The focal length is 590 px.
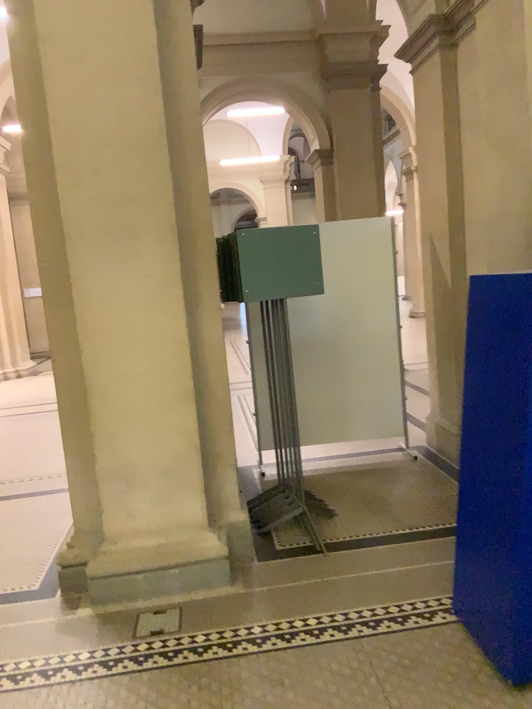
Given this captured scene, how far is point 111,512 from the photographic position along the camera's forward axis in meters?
2.97

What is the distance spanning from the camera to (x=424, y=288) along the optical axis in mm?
4781

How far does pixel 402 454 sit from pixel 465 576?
2463 mm

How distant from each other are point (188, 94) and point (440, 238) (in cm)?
236

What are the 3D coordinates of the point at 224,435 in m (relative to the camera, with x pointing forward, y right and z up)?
(3.20, -0.23, -0.45)

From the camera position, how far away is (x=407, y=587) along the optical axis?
2814mm

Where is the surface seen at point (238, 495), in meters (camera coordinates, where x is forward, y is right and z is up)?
(3.66, -0.18, -0.89)

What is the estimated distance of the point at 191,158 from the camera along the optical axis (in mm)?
2967

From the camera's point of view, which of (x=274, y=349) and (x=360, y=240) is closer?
(x=274, y=349)

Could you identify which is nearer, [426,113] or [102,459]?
[102,459]

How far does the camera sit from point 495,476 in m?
2.13

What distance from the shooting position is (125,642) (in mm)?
2588

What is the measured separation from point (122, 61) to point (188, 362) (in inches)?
57.4

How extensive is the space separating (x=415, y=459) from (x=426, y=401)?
1.58ft

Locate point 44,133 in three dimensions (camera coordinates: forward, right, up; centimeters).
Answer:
(273, -103, 102)

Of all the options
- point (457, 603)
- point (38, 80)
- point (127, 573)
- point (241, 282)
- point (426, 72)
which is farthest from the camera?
point (426, 72)

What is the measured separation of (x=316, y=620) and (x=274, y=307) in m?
1.70

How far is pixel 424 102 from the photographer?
179 inches

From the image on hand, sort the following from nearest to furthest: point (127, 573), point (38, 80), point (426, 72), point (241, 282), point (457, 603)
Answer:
point (457, 603) < point (38, 80) < point (127, 573) < point (241, 282) < point (426, 72)

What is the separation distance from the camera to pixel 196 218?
3016mm

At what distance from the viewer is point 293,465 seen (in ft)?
12.3

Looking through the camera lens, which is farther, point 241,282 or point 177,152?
point 241,282

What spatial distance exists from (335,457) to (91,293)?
2640 millimetres
